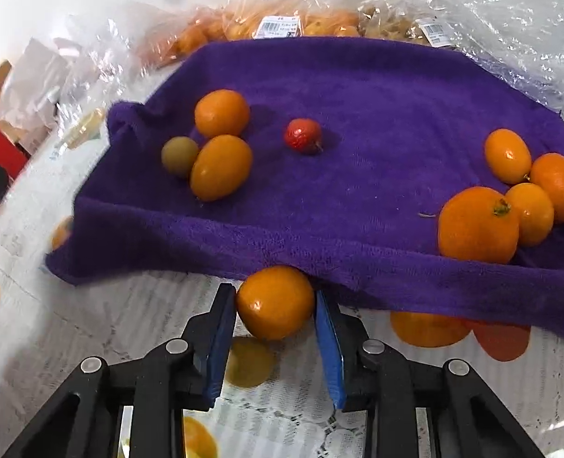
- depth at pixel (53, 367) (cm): 12.7
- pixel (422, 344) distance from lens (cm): 11.5
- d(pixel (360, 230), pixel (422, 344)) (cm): 6.6
